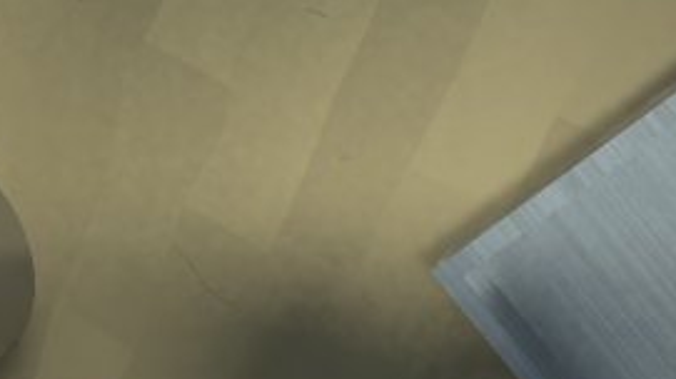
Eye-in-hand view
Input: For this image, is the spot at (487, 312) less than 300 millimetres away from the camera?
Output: yes
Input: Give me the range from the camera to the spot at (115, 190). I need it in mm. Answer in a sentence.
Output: The camera is 203 millimetres from the spot at (115, 190).
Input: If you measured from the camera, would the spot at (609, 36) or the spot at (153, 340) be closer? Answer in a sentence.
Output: The spot at (609, 36) is closest.
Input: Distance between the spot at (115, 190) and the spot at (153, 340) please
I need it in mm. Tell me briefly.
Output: Best guess: 31 millimetres.
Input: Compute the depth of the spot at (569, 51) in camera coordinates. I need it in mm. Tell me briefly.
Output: About 160 millimetres from the camera.
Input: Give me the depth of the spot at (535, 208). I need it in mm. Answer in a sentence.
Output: That's 159 millimetres.
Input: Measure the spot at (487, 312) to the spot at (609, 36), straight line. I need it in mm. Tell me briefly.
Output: Roughly 49 millimetres in a straight line.
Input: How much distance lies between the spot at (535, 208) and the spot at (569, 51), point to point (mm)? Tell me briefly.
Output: About 26 millimetres.
